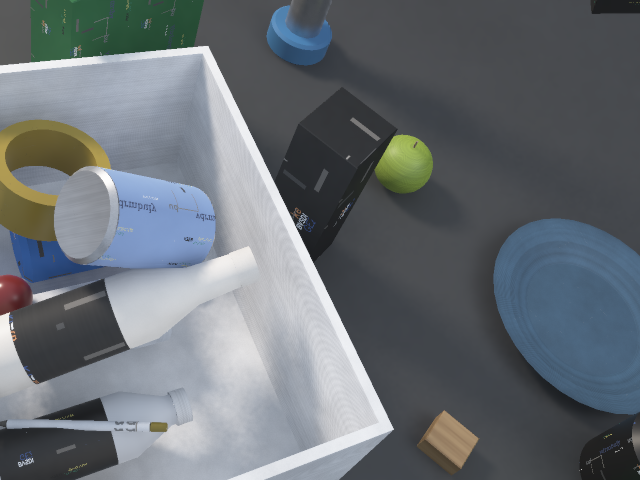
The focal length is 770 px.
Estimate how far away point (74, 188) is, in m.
0.58
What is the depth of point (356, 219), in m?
0.90
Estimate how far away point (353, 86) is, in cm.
101.7
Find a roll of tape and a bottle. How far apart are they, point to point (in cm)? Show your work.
Roll of tape: at (46, 151), depth ≈ 70.1 cm
Bottle: at (110, 317), depth ≈ 58.1 cm
Offset across the image ≈ 16.7 cm
Depth offset = 70.1 - 58.1 = 12.0 cm
Distance = √(offset across the image² + depth offset²) = √(16.7² + 12.0²) = 20.6 cm
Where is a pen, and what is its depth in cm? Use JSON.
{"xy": [87, 425], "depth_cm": 60.6}
